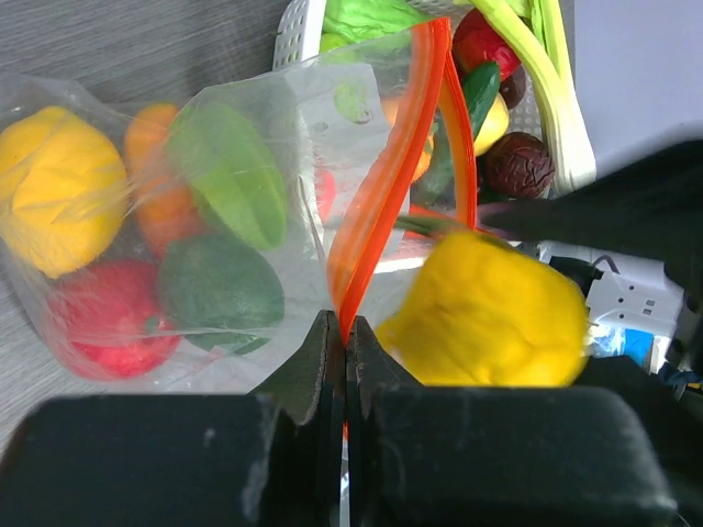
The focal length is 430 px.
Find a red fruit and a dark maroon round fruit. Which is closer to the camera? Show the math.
Red fruit: at (477, 44), depth: about 36.7 cm
Dark maroon round fruit: at (519, 170), depth: about 42.8 cm
Depths: 36.7 < 42.8
Closer: red fruit
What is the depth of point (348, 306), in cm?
13.5
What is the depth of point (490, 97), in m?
0.37
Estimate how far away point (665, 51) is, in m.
0.61
